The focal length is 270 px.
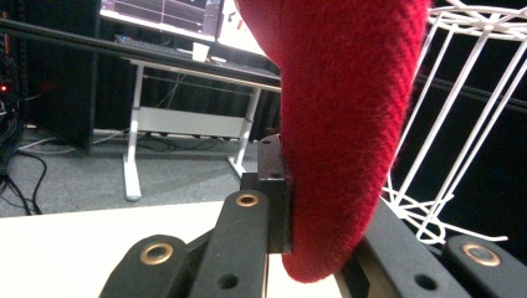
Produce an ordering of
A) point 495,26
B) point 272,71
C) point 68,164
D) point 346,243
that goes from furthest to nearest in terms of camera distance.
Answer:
1. point 272,71
2. point 68,164
3. point 495,26
4. point 346,243

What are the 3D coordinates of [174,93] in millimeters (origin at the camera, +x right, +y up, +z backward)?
(-604, 378, -1830)

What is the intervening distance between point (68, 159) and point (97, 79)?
0.529m

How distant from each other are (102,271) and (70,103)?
4.509 ft

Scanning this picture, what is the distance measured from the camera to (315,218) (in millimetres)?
71

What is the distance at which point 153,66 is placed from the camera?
1064mm

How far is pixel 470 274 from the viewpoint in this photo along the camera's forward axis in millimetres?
52

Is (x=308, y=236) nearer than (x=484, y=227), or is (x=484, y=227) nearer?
(x=308, y=236)

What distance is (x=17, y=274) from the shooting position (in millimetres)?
321

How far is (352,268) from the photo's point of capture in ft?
0.230

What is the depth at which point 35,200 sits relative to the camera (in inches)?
47.08

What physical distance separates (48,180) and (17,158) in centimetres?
26.9

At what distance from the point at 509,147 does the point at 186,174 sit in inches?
63.51

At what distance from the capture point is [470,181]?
1.133 meters

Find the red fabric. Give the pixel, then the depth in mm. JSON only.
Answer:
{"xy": [347, 124], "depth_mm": 57}

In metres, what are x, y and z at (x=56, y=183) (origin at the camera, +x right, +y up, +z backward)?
(-1.031, -0.169, -1.332)

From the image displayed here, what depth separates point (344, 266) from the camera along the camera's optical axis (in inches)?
2.84

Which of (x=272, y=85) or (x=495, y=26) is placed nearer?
(x=495, y=26)
